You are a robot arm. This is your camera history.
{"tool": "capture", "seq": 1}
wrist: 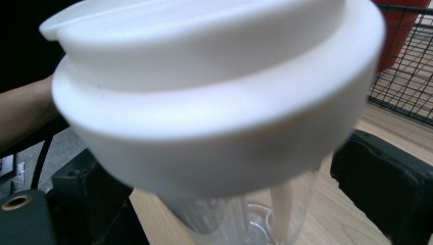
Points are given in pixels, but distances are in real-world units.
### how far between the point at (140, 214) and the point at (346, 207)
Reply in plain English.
The distance separating the point at (140, 214) and the point at (346, 207) is roughly 17.9 cm.

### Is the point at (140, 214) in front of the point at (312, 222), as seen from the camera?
No

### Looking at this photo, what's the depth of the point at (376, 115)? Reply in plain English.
Along the camera's viewing axis, the point at (376, 115) is 23.5 cm out.

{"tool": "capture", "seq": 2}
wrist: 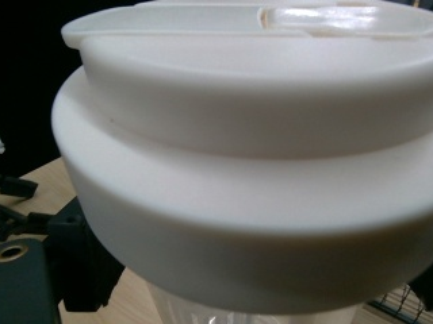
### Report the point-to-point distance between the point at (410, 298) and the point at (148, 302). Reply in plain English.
Measured in 3D, the distance from the point at (410, 298) to the point at (148, 302) is 24.2 cm.

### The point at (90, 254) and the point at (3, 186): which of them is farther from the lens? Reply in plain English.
Ranking the point at (90, 254) and the point at (3, 186) by depth, the farther comes out as the point at (3, 186).

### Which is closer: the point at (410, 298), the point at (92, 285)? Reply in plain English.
From the camera's viewpoint, the closer of the point at (410, 298) and the point at (92, 285) is the point at (92, 285).

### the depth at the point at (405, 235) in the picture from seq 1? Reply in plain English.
Seen from the camera, the point at (405, 235) in the picture from seq 1 lies at a depth of 6.0 cm.

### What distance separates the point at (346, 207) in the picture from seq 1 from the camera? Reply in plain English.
Relative to the camera, the point at (346, 207) in the picture from seq 1 sits at a depth of 17.7 cm.

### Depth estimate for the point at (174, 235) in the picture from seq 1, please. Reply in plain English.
The distance from the camera to the point at (174, 235) in the picture from seq 1 is 18.8 cm.

